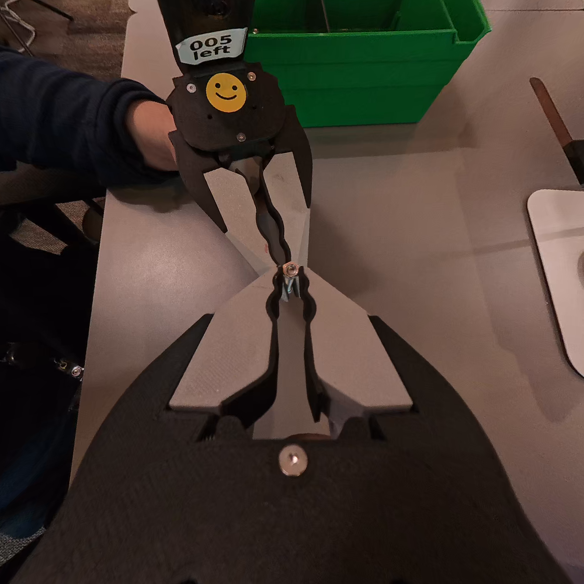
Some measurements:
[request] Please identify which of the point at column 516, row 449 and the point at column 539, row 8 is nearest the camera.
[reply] the point at column 516, row 449
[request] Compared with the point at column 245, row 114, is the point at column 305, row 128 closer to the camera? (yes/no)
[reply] no
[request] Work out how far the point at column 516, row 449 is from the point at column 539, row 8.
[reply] 680 mm
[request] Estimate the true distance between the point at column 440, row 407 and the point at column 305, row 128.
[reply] 353 mm
